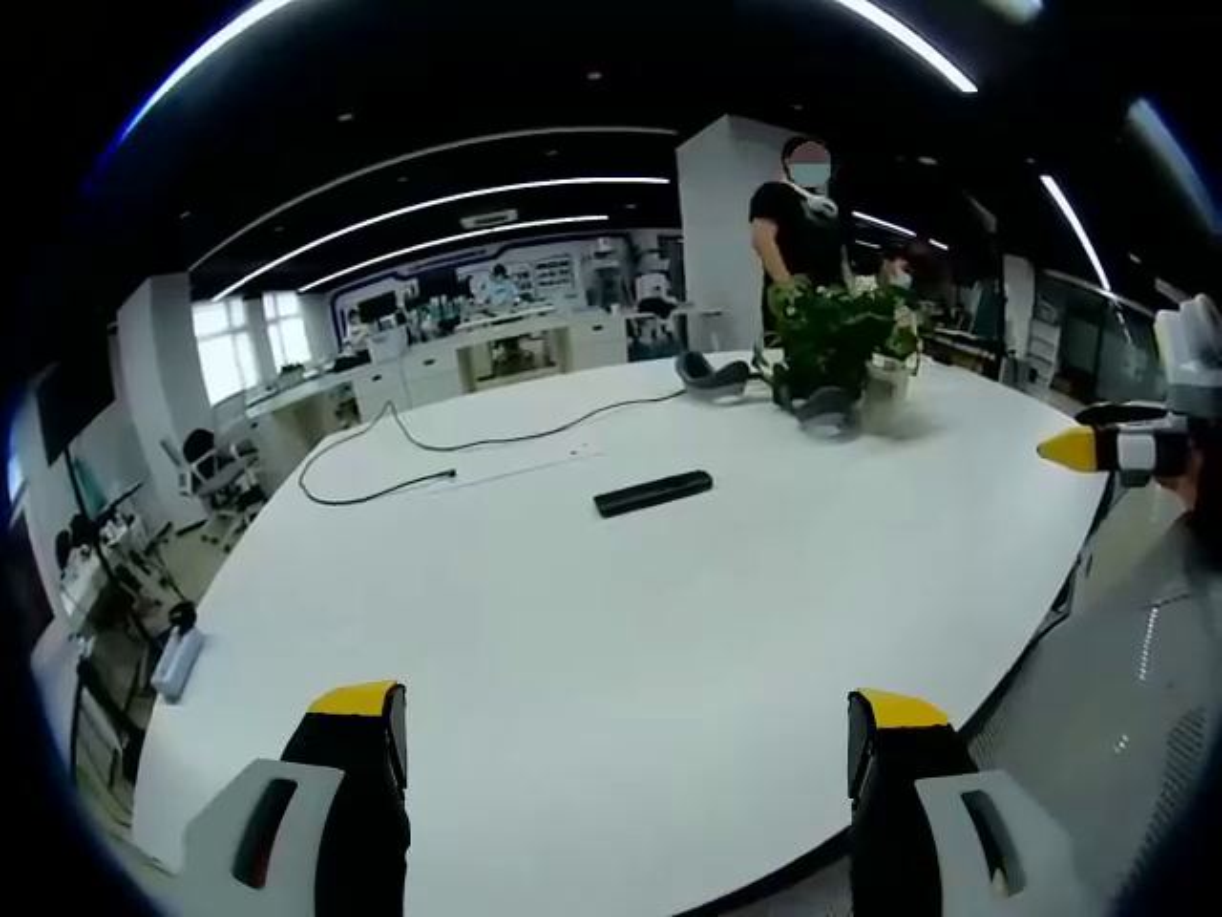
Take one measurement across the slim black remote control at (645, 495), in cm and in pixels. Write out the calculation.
Physical size ≈ 15.4 cm
Edge pixels: (595, 509), (712, 478)
Size in pixels = √((712 - 595)² + (509 - 478)²) = 121 px
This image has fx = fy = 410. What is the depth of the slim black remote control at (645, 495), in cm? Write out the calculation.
Depth = focal length × physical size / size in pixels = 410 × 15.4 / 121 = 52.2 cm
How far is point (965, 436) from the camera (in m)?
0.592
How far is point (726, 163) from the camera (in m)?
2.290
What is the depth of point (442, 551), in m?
0.429
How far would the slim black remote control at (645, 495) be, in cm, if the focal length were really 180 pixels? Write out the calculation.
Depth = focal length × physical size / size in pixels = 180 × 15.4 / 121 = 22.9 cm
